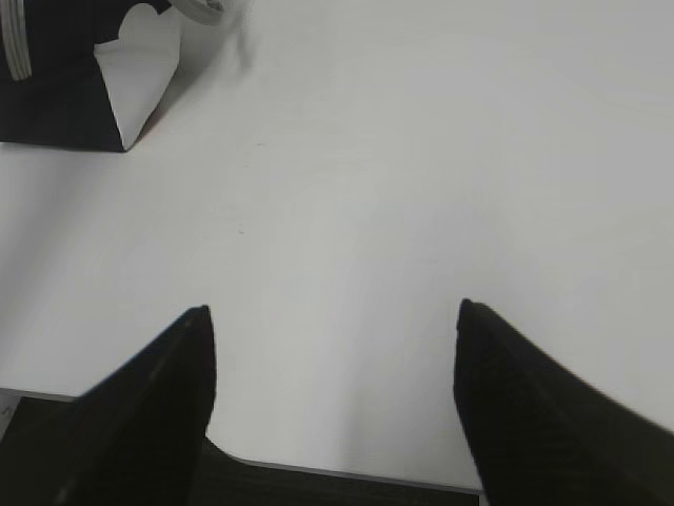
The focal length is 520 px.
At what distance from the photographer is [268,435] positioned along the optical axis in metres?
0.32

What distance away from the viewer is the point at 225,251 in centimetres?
40.3

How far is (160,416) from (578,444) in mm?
64

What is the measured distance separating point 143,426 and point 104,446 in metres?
0.01

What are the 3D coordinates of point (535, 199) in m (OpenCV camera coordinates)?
(0.155, -0.027, 0.411)

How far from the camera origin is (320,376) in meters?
0.34

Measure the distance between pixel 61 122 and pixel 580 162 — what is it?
1.456 ft

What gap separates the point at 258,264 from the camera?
394 mm

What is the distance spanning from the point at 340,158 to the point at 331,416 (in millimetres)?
221

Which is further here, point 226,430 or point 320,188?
point 320,188

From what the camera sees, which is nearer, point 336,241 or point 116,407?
point 116,407

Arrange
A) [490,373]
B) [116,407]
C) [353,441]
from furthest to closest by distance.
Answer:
[353,441], [490,373], [116,407]

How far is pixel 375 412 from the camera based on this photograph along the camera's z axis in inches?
12.80

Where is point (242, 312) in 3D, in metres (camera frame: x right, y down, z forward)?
(-0.070, 0.057, 0.371)

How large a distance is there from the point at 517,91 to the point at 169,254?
1.129 ft

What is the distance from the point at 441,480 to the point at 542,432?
9.95 inches

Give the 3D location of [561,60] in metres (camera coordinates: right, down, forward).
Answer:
(0.216, -0.168, 0.506)

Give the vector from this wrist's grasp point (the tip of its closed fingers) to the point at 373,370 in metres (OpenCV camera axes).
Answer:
(0.023, 0.065, 0.219)

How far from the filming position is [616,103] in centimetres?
46.7

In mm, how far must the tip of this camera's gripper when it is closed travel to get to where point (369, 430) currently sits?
221

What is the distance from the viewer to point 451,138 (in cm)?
45.6

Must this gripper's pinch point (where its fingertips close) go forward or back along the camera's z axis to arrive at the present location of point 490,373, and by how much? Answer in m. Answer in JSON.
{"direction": "back", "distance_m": 0.023}

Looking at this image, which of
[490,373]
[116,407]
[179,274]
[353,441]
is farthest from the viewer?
[179,274]

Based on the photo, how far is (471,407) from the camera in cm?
10.9

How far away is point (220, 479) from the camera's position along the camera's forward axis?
12.24 inches

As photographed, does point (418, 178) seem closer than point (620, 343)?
No

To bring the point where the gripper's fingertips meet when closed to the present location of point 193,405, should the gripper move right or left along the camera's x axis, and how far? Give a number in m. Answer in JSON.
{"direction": "left", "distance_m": 0.028}
